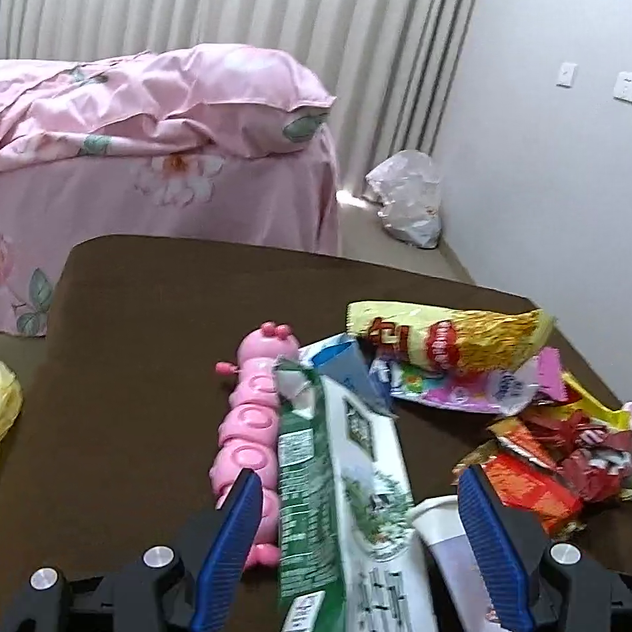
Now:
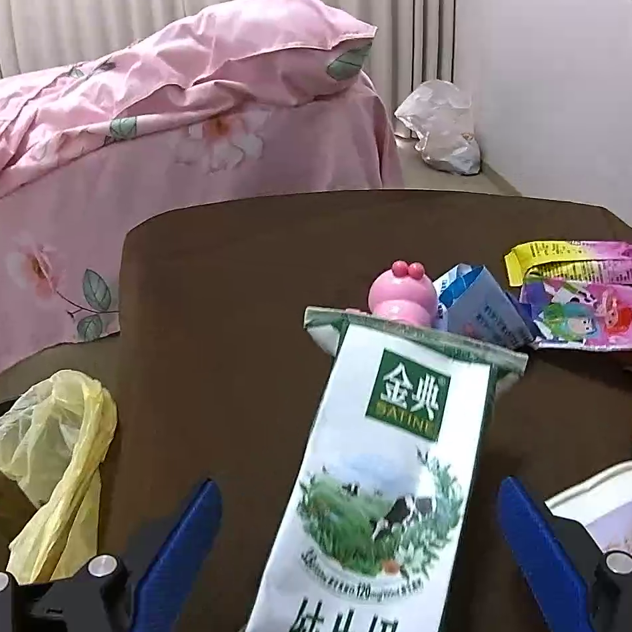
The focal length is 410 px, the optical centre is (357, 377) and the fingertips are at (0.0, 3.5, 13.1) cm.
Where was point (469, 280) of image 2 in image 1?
[340, 349]
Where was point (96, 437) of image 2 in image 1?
out of view
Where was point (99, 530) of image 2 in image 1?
out of view
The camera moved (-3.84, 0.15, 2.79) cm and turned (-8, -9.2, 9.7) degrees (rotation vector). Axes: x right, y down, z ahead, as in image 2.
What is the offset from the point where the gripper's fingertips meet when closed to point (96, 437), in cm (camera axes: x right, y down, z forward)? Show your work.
Match in image 1: out of view, so can't triangulate
Depth ≈ 15.1 cm
Right of the camera ≈ -11.4 cm
Down from the camera ≈ 2.6 cm
Offset = (right, down, depth) − fingertips = (-11.4, 2.6, 15.1) − (0.0, 3.5, 13.1) = (-11.4, -0.9, 2.0) cm
Is that point where the fingertips would close? no
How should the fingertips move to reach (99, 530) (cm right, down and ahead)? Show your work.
Match in image 1: out of view, so can't triangulate
Depth ≈ 13.7 cm
Right of the camera ≈ -10.7 cm
Down from the camera ≈ 6.4 cm
Offset = (right, down, depth) − fingertips = (-10.7, 6.4, 13.7) − (0.0, 3.5, 13.1) = (-10.7, 2.9, 0.6) cm
Is that point where the fingertips would close? no
